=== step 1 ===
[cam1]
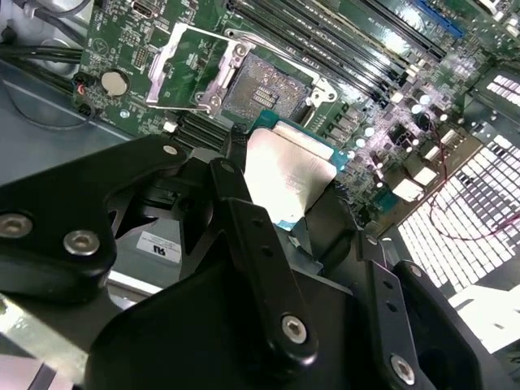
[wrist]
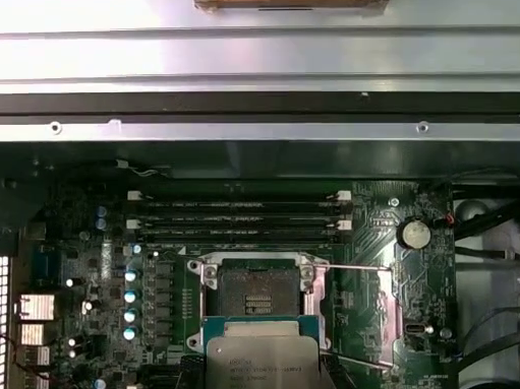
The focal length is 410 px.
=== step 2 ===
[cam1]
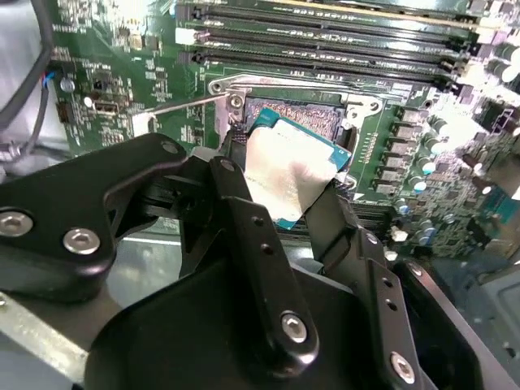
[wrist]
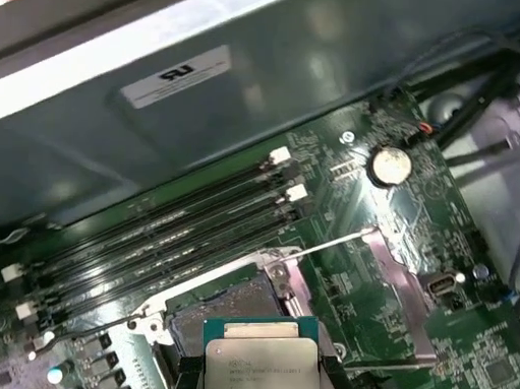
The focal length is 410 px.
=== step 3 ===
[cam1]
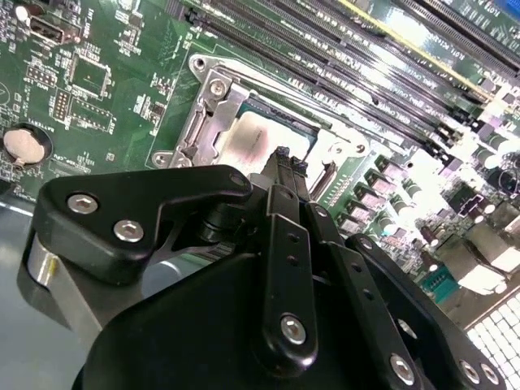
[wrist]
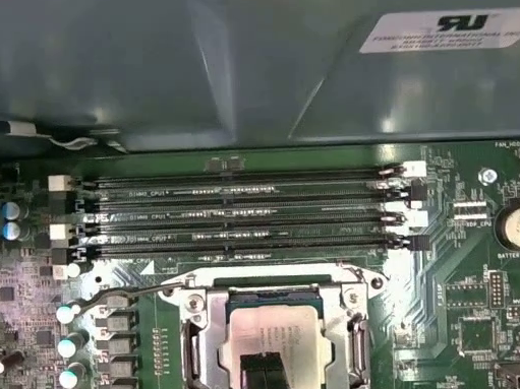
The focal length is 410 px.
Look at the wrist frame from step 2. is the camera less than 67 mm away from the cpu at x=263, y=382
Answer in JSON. {"answer": false}
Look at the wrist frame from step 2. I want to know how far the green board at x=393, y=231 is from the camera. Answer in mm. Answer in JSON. {"answer_mm": 220}
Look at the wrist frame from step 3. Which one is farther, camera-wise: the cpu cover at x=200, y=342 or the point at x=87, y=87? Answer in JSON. {"answer": "cpu cover at x=200, y=342"}
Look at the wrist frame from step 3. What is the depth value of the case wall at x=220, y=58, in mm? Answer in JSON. {"answer_mm": 87}
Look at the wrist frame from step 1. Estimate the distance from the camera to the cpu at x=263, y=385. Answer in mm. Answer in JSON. {"answer_mm": 147}
